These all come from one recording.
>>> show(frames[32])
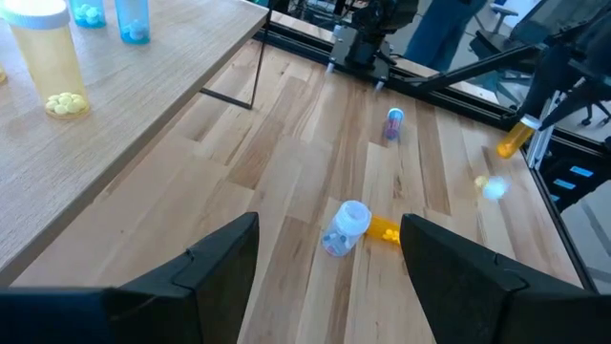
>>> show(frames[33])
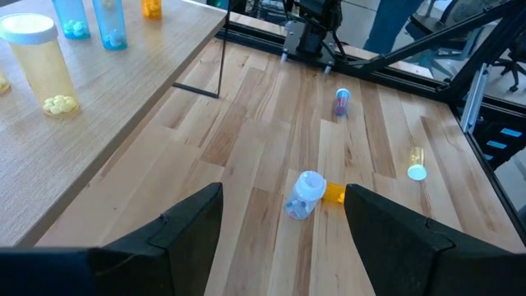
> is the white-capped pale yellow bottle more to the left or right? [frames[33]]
left
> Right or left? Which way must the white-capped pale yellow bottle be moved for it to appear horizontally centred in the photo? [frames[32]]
right
